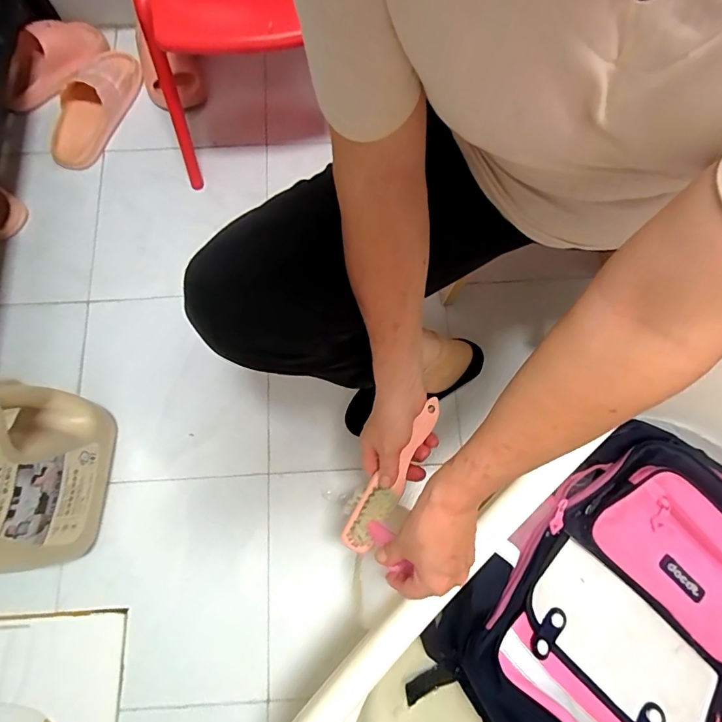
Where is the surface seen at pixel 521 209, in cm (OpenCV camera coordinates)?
(13.6, -12.8, 37.8)

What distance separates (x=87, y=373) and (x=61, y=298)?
181mm

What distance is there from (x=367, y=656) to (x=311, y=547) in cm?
25.2

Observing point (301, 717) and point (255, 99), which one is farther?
point (255, 99)

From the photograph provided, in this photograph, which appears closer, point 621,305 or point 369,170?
point 621,305

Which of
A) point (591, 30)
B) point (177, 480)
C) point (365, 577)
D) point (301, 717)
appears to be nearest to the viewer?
point (591, 30)

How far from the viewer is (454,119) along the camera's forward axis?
0.843 feet

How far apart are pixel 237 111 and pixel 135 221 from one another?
284 mm

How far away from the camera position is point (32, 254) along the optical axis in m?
0.779

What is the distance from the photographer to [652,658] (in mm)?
522

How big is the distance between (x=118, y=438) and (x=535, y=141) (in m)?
0.687

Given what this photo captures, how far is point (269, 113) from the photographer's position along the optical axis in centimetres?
84.1

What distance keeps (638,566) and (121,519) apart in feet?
2.309

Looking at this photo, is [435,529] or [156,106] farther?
[156,106]

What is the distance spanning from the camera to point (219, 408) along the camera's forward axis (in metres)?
0.711

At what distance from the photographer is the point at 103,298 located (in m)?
0.749

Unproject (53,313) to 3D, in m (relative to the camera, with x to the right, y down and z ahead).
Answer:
(-0.542, -0.085, 0.787)

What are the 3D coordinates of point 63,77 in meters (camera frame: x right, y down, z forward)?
(-0.522, -0.498, 0.784)

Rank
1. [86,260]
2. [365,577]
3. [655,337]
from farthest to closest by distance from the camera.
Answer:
[86,260], [365,577], [655,337]

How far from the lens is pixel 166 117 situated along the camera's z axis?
2.947ft

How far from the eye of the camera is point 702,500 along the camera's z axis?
1.799 feet

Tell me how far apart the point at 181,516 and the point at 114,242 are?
0.475m

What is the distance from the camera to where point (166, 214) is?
791 millimetres
